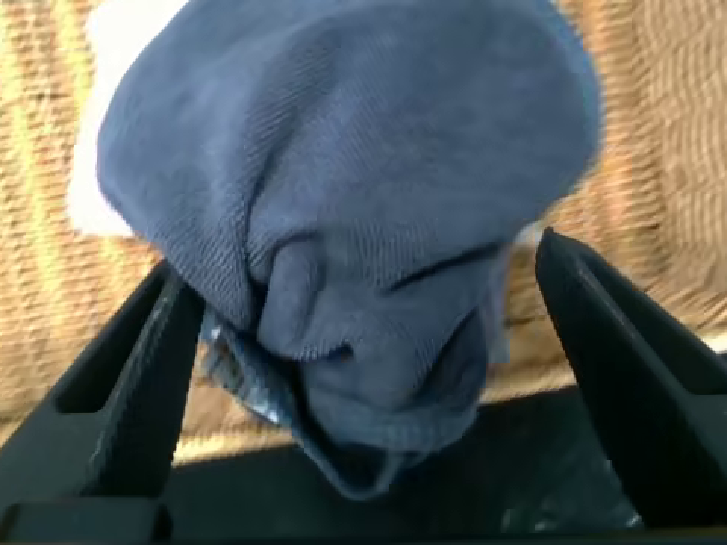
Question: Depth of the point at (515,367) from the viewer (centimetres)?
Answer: 17.9

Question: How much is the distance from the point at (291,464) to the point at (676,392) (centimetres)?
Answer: 18.4

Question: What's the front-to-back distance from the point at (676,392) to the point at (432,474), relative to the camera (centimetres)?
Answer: 15.8

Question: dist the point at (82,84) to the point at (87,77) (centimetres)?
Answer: 0.3

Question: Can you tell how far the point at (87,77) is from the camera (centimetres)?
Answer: 20.0

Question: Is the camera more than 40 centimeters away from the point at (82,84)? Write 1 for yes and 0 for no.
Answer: 0

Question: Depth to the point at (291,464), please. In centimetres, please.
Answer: 22.7

